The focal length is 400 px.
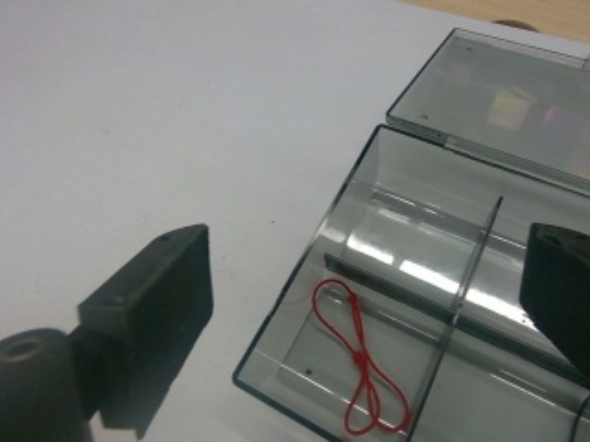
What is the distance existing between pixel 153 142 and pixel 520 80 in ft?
0.744

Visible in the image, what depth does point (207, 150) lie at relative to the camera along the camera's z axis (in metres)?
0.244

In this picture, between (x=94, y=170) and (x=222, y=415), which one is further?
(x=94, y=170)

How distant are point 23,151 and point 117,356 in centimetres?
25.4

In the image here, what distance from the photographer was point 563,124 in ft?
0.695

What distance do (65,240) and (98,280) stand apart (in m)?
0.035

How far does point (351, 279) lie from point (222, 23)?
221 millimetres

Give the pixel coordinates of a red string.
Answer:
(360, 360)

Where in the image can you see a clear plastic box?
[491,304]

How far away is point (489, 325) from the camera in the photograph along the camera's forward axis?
0.546ft

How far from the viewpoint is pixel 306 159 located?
0.229m

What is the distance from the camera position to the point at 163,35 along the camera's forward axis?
11.91 inches

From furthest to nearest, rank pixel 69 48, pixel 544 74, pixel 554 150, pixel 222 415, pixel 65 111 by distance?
pixel 69 48 → pixel 65 111 → pixel 544 74 → pixel 554 150 → pixel 222 415

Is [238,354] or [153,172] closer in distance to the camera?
[238,354]

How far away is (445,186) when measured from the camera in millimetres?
201

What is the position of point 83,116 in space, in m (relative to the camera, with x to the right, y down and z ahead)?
(-0.138, -0.069, 0.275)

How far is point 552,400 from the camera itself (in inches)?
5.98

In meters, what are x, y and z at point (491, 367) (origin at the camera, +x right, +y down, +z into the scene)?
(0.083, 0.062, 0.161)

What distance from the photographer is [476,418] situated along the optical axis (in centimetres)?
15.5
